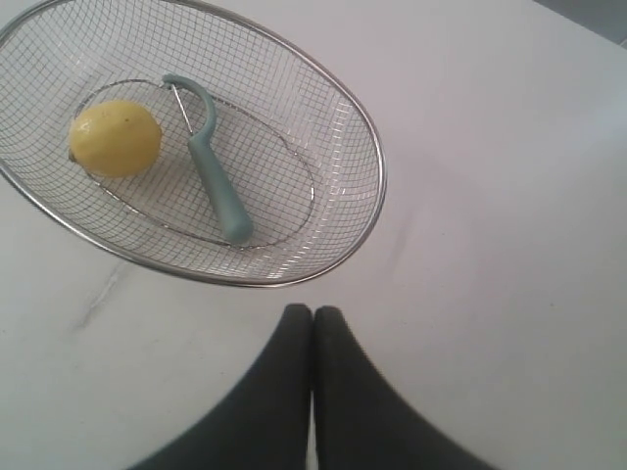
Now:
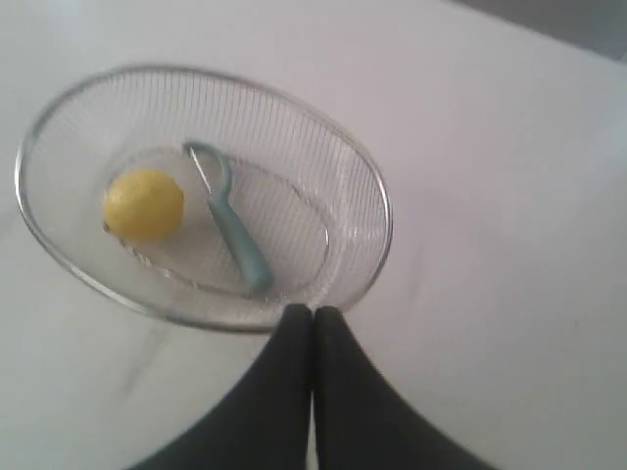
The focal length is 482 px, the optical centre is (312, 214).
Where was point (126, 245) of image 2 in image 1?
[93, 178]
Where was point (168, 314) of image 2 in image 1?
[136, 256]
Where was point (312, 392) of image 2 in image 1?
on the gripper
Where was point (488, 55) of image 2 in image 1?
[496, 23]
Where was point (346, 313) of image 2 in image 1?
[324, 275]
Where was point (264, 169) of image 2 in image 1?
[251, 115]
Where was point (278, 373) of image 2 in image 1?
on the gripper
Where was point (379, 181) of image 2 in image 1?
[376, 142]
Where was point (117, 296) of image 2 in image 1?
[79, 231]
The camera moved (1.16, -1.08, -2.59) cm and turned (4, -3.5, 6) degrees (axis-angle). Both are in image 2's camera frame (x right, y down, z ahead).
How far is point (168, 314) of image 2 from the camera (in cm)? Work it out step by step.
Same point in image 1: (136, 256)
Lens distortion: small
With the camera's turn undone = (136, 256) rotated by (-4, 3.5, -6) degrees = (174, 305)
Disparity in y = 305 - 314 = -9 px, too small to triangulate
Estimated depth: about 35.6 cm
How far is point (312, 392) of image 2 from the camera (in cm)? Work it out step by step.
Same point in image 1: it moves with the camera, so can't triangulate
Estimated depth: about 10.0 cm
